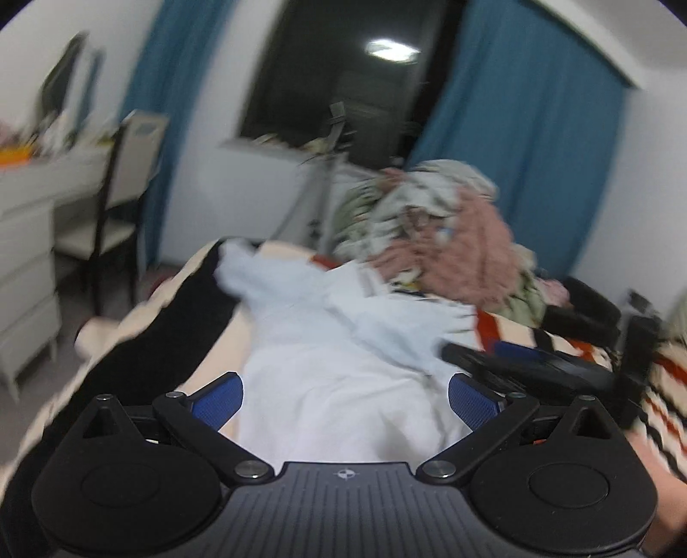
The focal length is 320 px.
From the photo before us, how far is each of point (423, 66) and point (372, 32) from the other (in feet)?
1.195

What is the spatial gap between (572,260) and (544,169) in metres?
0.719

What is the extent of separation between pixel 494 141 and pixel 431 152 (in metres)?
0.405

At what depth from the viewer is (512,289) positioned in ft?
4.391

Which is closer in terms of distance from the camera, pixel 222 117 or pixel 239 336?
pixel 239 336

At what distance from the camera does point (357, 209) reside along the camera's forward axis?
148.7 centimetres

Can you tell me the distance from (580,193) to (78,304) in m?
3.027

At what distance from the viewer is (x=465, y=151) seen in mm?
1543

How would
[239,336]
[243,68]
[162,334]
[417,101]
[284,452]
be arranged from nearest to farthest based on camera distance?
[284,452]
[162,334]
[239,336]
[243,68]
[417,101]

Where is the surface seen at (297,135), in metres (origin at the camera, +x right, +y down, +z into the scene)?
(-0.278, -0.939, 1.633)

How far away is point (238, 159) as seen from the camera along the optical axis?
158.5cm

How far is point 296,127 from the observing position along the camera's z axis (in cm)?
161.4

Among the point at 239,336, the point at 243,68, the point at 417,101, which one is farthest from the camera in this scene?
the point at 417,101

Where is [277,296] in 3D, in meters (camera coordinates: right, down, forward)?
(-0.118, -0.006, 0.537)

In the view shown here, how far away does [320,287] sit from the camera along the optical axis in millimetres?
614

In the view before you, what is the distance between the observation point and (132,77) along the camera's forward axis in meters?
1.161

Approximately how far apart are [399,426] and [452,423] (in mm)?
94

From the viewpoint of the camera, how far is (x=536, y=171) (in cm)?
158.5

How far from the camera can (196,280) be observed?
1.545 feet

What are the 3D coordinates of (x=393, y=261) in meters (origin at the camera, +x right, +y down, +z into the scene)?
(0.191, -0.161, 1.307)

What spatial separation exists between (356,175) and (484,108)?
0.839 m

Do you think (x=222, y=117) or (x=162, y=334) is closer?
(x=162, y=334)

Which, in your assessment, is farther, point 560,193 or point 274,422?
point 560,193
